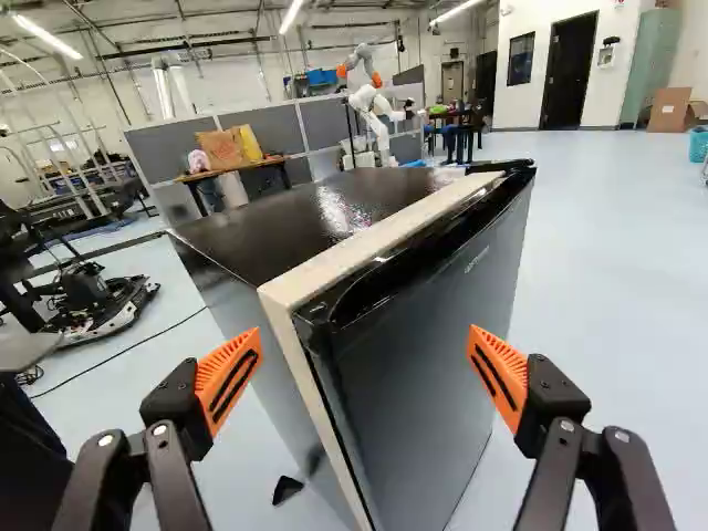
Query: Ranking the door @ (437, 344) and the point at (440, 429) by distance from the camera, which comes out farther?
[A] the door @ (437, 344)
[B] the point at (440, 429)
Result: B
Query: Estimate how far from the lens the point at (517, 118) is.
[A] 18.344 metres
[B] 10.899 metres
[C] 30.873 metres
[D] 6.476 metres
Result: D
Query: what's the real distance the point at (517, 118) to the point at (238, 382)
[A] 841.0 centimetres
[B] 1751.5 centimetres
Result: A
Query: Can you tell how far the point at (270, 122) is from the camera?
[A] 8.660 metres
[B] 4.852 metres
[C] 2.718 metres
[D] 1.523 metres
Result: C
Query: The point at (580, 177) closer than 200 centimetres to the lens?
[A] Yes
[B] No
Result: B
